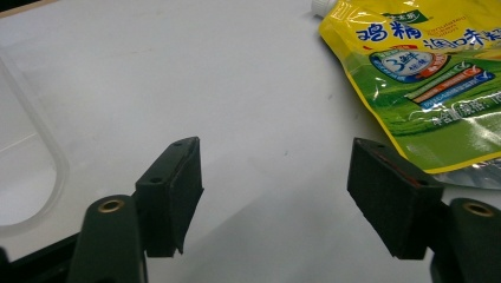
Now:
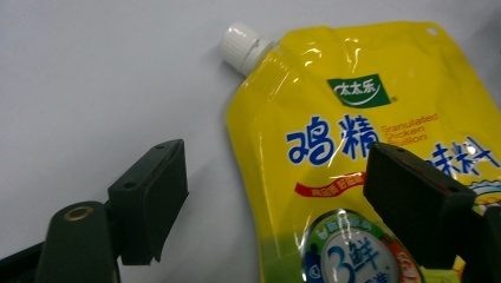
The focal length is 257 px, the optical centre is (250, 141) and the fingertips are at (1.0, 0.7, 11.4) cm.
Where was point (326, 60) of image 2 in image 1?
[378, 3]
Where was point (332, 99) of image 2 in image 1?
[384, 18]
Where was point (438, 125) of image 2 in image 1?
[467, 22]
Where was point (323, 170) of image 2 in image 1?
[381, 42]
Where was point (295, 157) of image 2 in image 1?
[362, 38]
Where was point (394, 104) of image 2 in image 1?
[431, 20]
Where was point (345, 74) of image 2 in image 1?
[392, 11]
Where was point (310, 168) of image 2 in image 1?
[372, 42]
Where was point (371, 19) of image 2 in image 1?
out of view
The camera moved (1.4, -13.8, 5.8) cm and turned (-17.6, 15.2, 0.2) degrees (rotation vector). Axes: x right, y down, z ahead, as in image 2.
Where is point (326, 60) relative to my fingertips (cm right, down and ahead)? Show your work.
In image 1: (378, 3)
Lens distortion: small
With the camera's turn undone = (378, 3) rotated by (17.6, -15.2, -0.2) degrees = (320, -100)
Disparity in y = -100 − 60 = -160 px
Pixels from centre = -100 − 141 = -241 px
Depth = (focal length × move down − pixels from centre × move ahead) ÷ disparity = (257 × (-13.8) − (-241) × 5.8) ÷ (-160) = (-3546.6 − (-1397.8)) ÷ (-160) = -2148.8 ÷ (-160) = 13.4 cm
Right of the camera = (x − centre x) × depth ÷ focal length = (326 − 250) × 13.4 ÷ 257 = 4.0 cm
Down from the camera = (y − centre y) × depth ÷ focal length = (60 − 141) × 13.4 ÷ 257 = -4.2 cm
From the fingertips = (right, down, depth) − fingertips = (4.0, -4.2, 13.4) − (1.0, 0.7, 11.4) = (3.0, -4.9, 2.0) cm
Between the fingers? no
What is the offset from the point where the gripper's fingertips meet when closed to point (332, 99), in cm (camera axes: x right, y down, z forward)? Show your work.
In image 1: (384, 18)
Lens distortion: small
With the camera's turn undone = (384, 18) rotated by (17.6, -15.2, -0.2) degrees = (324, -79)
Disparity in y = -79 − 99 = -178 px
Pixels from centre = -79 − 141 = -220 px
Depth = (focal length × move down − pixels from centre × move ahead) ÷ disparity = (257 × (-13.8) − (-220) × 5.8) ÷ (-178) = (-3546.6 − (-1276)) ÷ (-178) = -2270.6 ÷ (-178) = 12.8 cm
Right of the camera = (x − centre x) × depth ÷ focal length = (332 − 250) × 12.8 ÷ 257 = 4.1 cm
Down from the camera = (y − centre y) × depth ÷ focal length = (99 − 141) × 12.8 ÷ 257 = -2.1 cm
From the fingertips = (right, down, depth) − fingertips = (4.1, -2.1, 12.8) − (1.0, 0.7, 11.4) = (3.1, -2.8, 1.4) cm
Between the fingers? no
